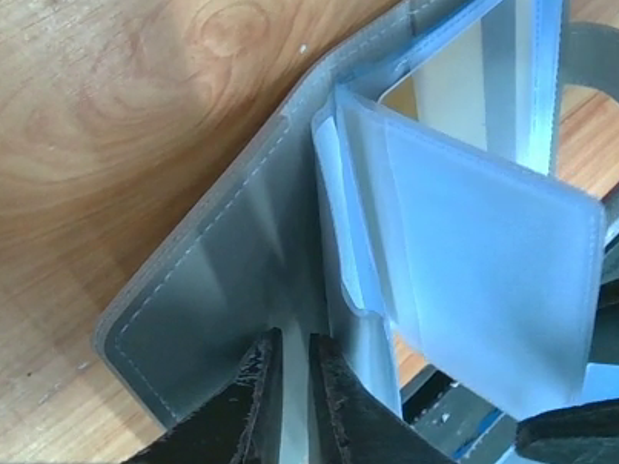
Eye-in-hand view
Which one is more in the foreground, point (x=5, y=352) or point (x=492, y=116)? Answer: point (x=5, y=352)
does point (x=95, y=423) exceed 320 millimetres in distance from the camera
(yes/no) Answer: no
How far away does point (x=418, y=249) sit from the point where this was shot? A rough figure will do. Answer: around 137 millimetres
Distance from camera to point (x=45, y=404): does it exceed 90 millimetres? (yes/no) Answer: yes
Any idea how far point (x=492, y=116) is from point (x=95, y=423)? A rough figure will do. Answer: around 128 millimetres
How far is point (x=542, y=324) from me, looking through this camera? A rough figure will do. Answer: around 133 millimetres
Judging from the image, how far is point (x=45, y=404) from point (x=542, y=324)? A rough figure will do. Answer: around 105 millimetres
